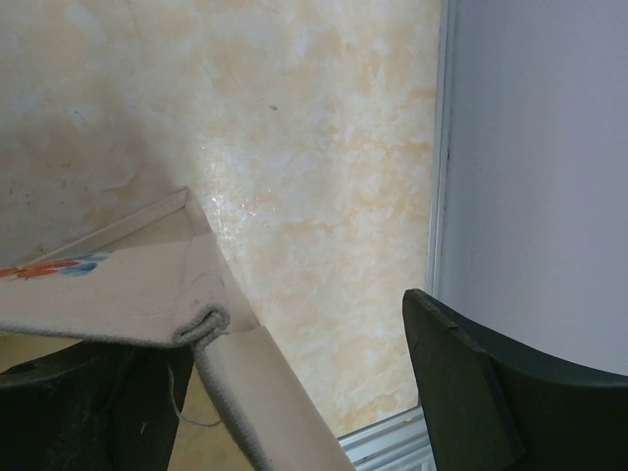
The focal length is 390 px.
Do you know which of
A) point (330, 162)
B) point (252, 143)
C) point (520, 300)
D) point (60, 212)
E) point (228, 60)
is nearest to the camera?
point (60, 212)

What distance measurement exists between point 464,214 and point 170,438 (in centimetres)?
39.7

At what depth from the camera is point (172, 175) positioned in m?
0.291

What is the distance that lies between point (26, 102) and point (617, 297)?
466 millimetres

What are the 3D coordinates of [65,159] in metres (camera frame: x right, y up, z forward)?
(-0.169, 0.054, 0.259)

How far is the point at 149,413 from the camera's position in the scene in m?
0.098

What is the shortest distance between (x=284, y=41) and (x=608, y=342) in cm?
37.5

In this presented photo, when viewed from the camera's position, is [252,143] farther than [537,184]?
No

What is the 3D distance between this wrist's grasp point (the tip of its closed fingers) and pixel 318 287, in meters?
0.225

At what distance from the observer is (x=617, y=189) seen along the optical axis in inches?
12.05

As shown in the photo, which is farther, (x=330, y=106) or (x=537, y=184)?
(x=537, y=184)

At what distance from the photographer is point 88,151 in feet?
0.865

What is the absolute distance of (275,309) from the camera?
1.176 feet

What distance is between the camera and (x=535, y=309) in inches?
15.33

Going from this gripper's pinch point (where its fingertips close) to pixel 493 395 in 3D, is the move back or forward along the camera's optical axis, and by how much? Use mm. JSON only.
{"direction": "back", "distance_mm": 70}

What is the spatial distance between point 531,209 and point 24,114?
16.65 inches

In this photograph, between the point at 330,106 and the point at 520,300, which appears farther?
the point at 520,300

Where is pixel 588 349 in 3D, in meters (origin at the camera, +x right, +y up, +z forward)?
(0.252, -0.102, 0.349)

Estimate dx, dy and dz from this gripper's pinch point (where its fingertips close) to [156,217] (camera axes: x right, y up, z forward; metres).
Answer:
(-0.116, 0.036, 0.142)

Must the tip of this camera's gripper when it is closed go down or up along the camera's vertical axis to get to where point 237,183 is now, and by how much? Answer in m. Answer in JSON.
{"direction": "up", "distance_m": 0.066}

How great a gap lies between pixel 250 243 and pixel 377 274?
0.142 metres

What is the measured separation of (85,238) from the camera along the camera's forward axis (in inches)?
10.80

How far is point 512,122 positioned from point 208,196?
0.300 m

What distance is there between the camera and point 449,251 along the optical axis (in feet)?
1.490

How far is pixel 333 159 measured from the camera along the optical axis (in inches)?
13.59

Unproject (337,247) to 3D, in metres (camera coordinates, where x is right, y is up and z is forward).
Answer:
(0.022, -0.009, 0.370)

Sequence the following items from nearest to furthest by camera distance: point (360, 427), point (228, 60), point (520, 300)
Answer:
point (228, 60) < point (520, 300) < point (360, 427)
